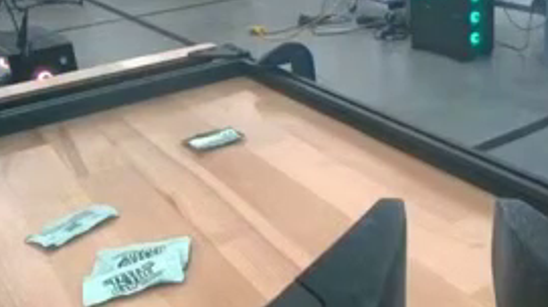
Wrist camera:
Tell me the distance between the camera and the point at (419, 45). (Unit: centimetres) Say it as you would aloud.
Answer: three hundred seventy-six centimetres
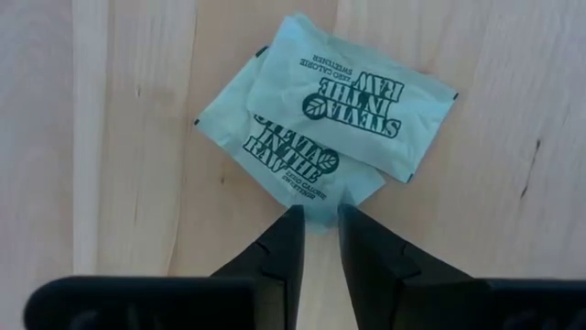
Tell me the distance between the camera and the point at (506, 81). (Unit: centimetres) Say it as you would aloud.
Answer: nine centimetres
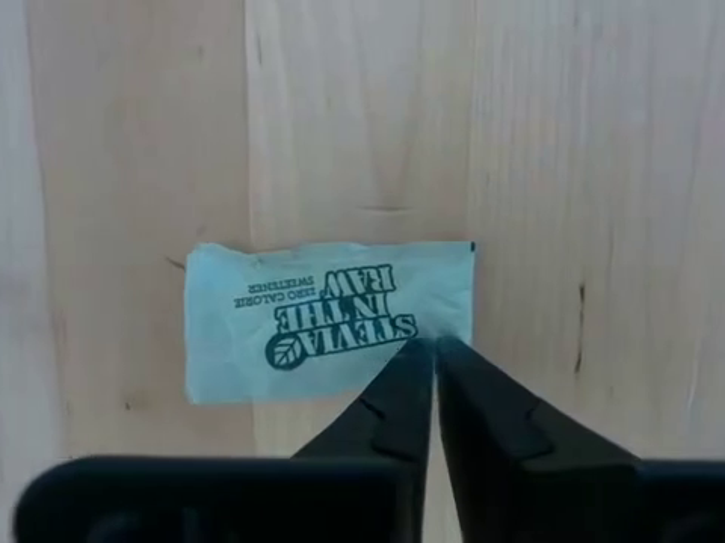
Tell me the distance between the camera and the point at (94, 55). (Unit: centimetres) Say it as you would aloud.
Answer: ten centimetres
